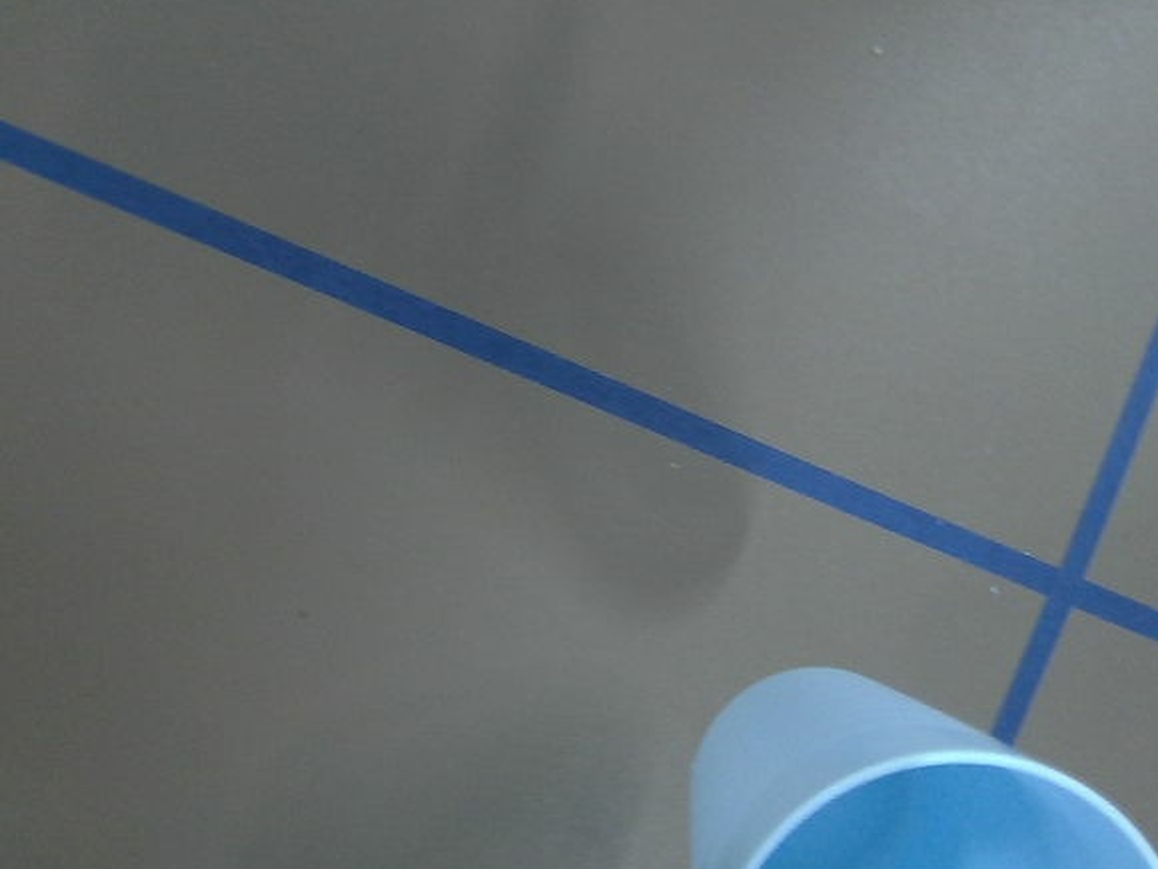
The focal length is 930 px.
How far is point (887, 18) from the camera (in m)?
0.285
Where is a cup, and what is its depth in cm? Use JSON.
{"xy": [867, 774], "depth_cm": 14.5}
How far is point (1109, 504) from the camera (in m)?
0.310
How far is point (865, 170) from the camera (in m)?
0.288
